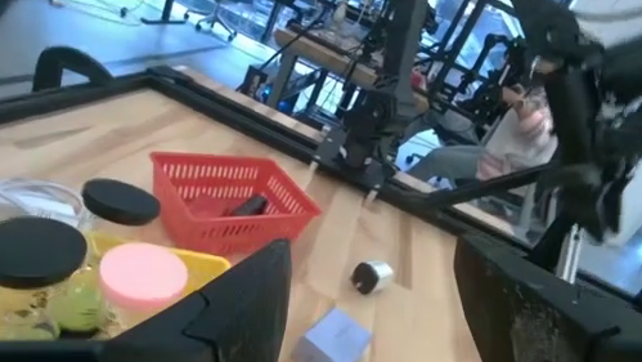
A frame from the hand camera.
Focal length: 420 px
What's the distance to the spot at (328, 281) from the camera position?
Roughly 450 millimetres.

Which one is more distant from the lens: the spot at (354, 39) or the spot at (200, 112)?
The spot at (354, 39).

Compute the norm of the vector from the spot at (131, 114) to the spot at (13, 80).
Roughly 2245 millimetres.

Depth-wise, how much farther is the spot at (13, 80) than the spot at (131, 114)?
Roughly 1705 millimetres.

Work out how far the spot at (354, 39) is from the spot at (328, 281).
Roughly 1952 millimetres.

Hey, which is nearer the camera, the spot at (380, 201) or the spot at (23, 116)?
The spot at (23, 116).

